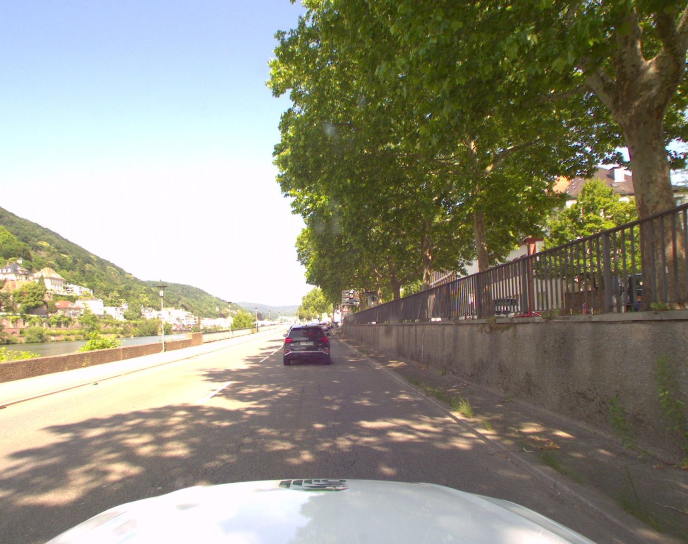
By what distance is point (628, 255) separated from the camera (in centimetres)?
497

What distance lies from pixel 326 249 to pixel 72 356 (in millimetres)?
20817

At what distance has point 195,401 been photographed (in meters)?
7.78

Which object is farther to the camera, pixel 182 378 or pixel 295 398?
pixel 182 378

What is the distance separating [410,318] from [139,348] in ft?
49.9

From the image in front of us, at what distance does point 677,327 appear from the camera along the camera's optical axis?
13.6 feet

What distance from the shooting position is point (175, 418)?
631 centimetres

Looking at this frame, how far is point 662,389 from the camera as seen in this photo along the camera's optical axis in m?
4.17

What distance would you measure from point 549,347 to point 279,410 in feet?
14.4

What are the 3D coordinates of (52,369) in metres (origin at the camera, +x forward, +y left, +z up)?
(14.02, 10.85, -3.53)

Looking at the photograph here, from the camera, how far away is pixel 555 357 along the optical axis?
607cm

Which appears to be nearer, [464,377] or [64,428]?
[64,428]

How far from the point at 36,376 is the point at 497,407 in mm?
14766

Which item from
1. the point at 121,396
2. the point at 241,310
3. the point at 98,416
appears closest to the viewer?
the point at 98,416

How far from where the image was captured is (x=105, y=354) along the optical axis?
704 inches

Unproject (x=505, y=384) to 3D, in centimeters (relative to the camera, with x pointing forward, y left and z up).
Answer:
(748, -286, -201)

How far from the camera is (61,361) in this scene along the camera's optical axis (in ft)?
47.8

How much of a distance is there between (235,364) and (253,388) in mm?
7250

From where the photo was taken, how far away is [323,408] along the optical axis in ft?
23.2

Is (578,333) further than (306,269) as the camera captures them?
No

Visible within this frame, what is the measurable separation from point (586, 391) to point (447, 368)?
211 inches

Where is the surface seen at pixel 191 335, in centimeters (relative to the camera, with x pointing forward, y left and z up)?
(3134, 1223, -492)

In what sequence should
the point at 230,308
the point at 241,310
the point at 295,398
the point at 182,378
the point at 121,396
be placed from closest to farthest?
the point at 295,398 < the point at 121,396 < the point at 182,378 < the point at 230,308 < the point at 241,310
